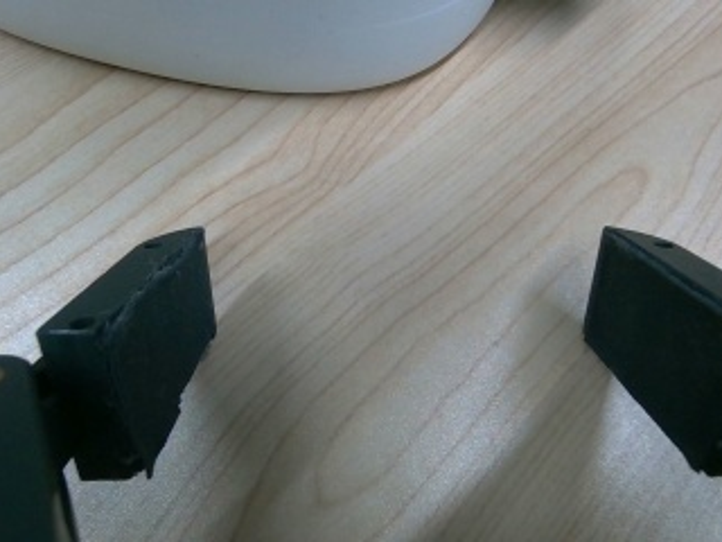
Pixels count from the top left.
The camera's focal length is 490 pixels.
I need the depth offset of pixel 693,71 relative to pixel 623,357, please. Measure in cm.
About 5.0 cm
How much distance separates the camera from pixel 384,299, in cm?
About 10.6 cm
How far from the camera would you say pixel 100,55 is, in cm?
About 12.9 cm
